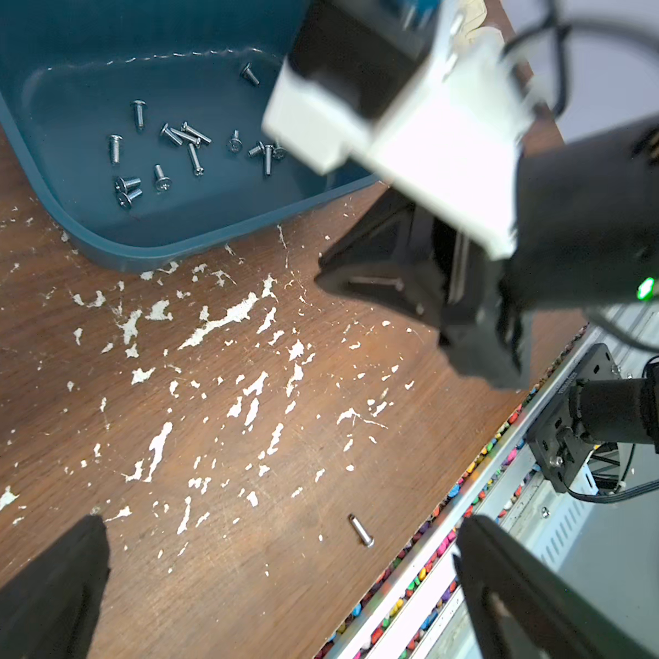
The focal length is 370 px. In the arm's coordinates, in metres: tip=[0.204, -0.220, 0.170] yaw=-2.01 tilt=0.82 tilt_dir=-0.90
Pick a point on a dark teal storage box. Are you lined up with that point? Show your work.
Dark teal storage box: pixel (20, 143)
Going straight down, the gripper lands at: (169, 469)
Offset right in the image ≈ -0.088 m
Offset up in the image ≈ 0.141 m
Image right, in the arm's axes = (cos(yaw), sin(yaw)) = (cos(-2.01), sin(-2.01)) = (-0.425, -0.905)
Image up, in the arm's axes = (-sin(yaw), cos(yaw)) = (0.905, -0.425)
Move = offset right * image right + offset up * image up = -0.088 * (-0.425, -0.905) + 0.141 * (0.905, -0.425) = (0.165, 0.020) m
Target = tip + move = (0.204, -0.220) + (0.165, 0.020) = (0.369, -0.200) m
Distance to move = sqrt(0.165^2 + 0.020^2) = 0.166 m
Lined up (within 0.02 m)? 0.166 >= 0.02, so no
